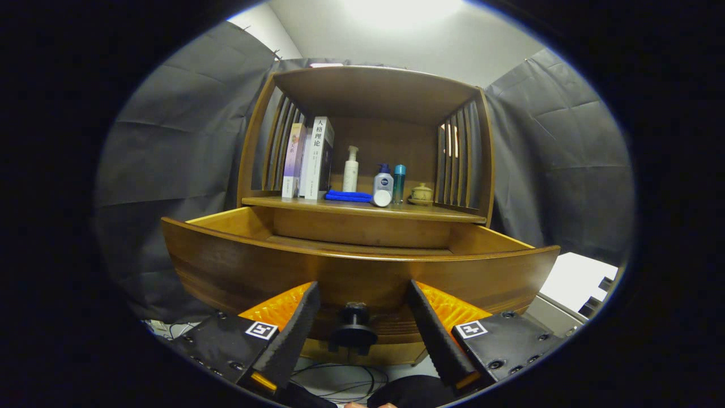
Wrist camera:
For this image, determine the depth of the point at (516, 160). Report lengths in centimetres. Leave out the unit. 88.7
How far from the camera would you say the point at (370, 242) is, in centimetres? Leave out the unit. 46.4
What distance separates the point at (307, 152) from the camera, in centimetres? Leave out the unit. 48.1
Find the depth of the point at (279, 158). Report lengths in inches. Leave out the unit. 19.0
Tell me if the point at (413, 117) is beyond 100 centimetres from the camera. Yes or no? No
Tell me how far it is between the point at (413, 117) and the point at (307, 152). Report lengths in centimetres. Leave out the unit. 41.7
